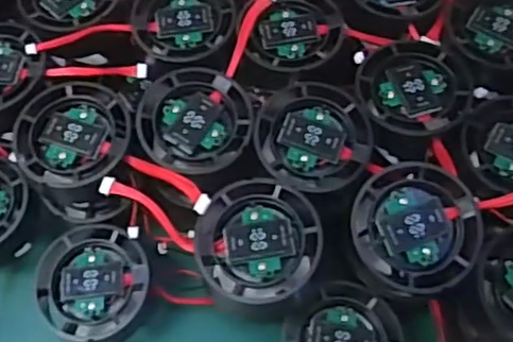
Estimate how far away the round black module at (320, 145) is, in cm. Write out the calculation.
Endpoints: (252, 136), (373, 136)
True size ≈ 5.5 cm
Apparent size = 373 − 252 = 121 px
Focal length ≈ 660 px
Distance from the camera = focal length × true size ÷ apparent size = 660 × 5.5 ÷ 121 = 30.0 cm
